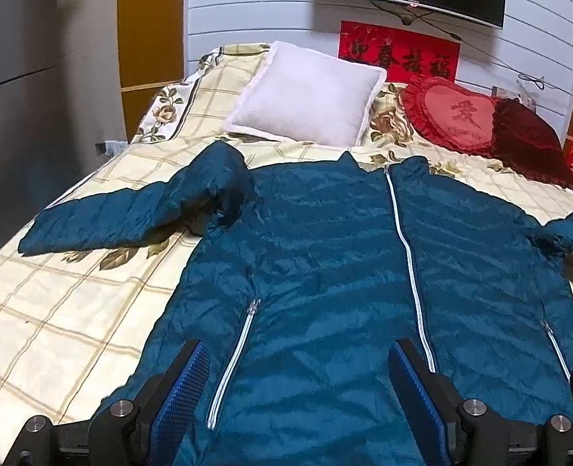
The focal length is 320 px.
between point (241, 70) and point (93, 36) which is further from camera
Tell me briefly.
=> Farther: point (93, 36)
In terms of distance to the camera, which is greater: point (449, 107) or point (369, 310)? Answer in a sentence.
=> I think point (449, 107).
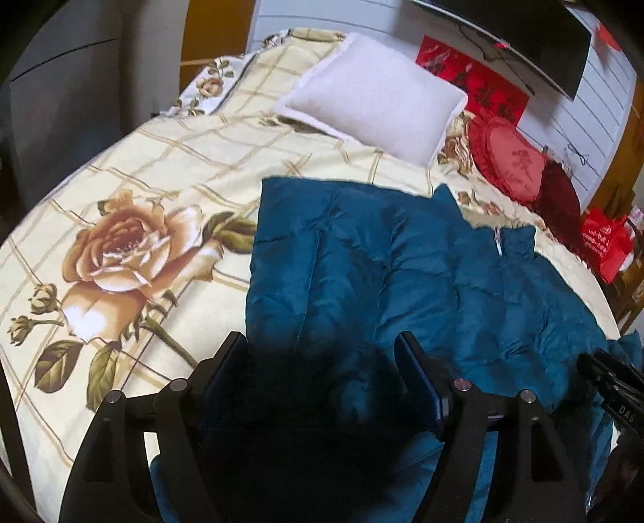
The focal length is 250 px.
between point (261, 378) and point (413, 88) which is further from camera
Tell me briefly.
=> Farther: point (413, 88)
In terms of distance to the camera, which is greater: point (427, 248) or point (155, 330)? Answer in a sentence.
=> I think point (427, 248).
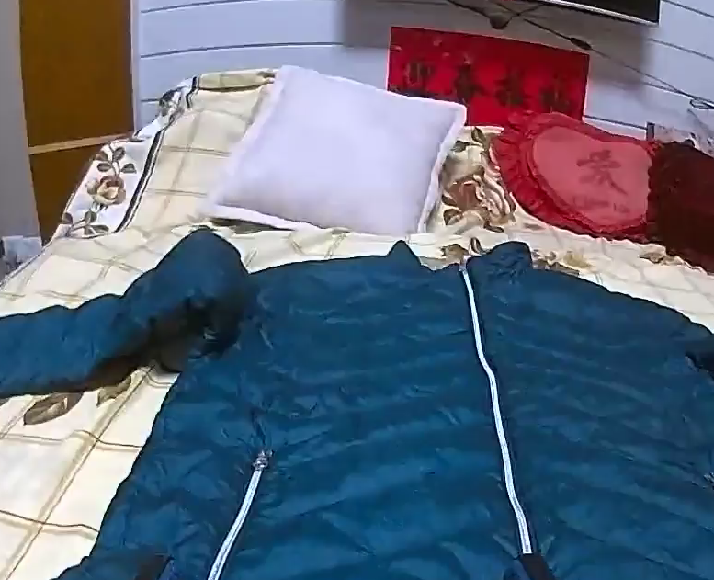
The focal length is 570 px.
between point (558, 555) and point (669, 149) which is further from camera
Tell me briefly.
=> Farther: point (669, 149)
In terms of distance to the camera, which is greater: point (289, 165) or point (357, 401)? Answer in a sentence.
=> I think point (289, 165).
